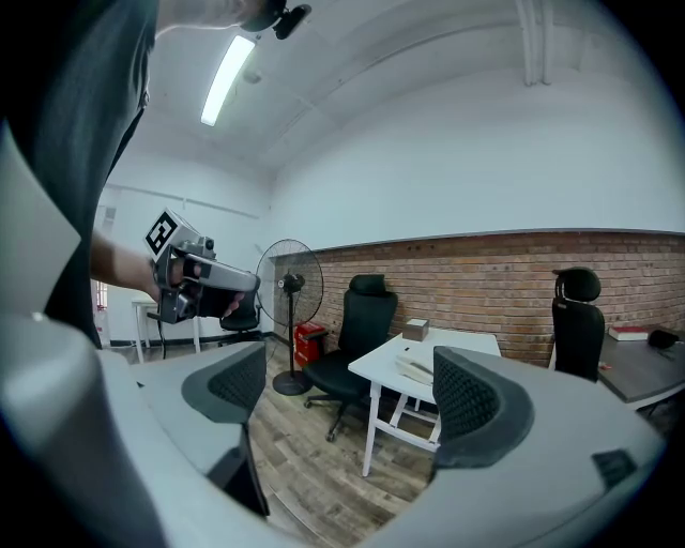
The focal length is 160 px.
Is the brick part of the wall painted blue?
No, the bricks are reddish-brown.

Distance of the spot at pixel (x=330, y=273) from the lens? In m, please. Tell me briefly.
Approximately 1.91 metres.

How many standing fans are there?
There is one standing fan.

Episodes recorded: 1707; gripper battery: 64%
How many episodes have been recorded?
1707 episodes have been recorded.

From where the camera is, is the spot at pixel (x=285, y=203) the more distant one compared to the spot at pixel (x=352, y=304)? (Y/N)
Y

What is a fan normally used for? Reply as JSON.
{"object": "fan", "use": "moving air to cool people or a room"}

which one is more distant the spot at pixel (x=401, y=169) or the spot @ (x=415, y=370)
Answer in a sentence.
The spot at pixel (x=401, y=169) is more distant.

